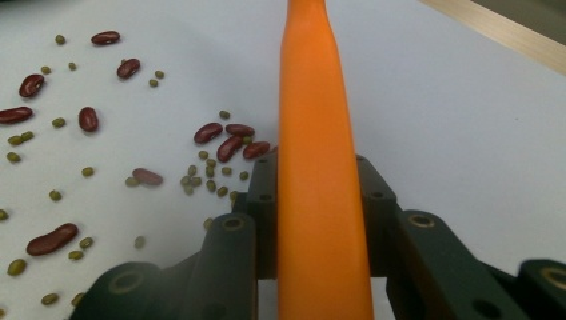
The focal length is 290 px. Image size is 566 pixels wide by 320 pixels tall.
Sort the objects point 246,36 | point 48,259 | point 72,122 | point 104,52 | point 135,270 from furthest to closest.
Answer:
point 246,36 > point 104,52 > point 72,122 > point 48,259 > point 135,270

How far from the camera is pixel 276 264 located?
0.07 meters

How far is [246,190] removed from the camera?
0.475ft

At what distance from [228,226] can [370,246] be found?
0.125ft

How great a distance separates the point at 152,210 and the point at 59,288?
0.144 ft

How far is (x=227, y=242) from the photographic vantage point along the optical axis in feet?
0.21

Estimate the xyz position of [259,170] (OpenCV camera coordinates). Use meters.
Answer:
(-0.008, 0.004, 0.096)

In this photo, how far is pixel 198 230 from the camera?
132 millimetres

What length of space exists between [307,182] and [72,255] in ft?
0.35

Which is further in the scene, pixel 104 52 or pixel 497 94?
pixel 497 94

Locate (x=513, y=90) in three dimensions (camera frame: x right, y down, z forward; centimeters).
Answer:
(17.5, -5.3, 21.8)

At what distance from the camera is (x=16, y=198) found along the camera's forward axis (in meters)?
0.13

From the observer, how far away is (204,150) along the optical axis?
0.15 m

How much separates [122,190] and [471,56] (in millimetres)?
266

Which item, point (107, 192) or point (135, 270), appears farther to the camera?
point (107, 192)

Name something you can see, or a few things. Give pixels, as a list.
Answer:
- handle (314,100)

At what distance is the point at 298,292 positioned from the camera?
65 mm

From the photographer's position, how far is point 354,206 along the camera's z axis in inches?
2.90
